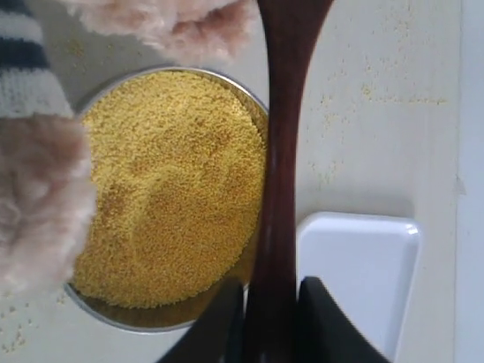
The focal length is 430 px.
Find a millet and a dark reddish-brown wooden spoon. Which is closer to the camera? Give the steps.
Millet: pixel (169, 186), depth ≈ 25.1 cm
Dark reddish-brown wooden spoon: pixel (280, 177), depth ≈ 10.6 cm
Compare the depths: 10.6 < 25.1
Closer: dark reddish-brown wooden spoon
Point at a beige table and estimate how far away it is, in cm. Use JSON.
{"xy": [363, 106], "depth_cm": 40.1}
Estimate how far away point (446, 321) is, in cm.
58.7
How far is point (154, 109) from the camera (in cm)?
22.7
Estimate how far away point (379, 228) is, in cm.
44.6
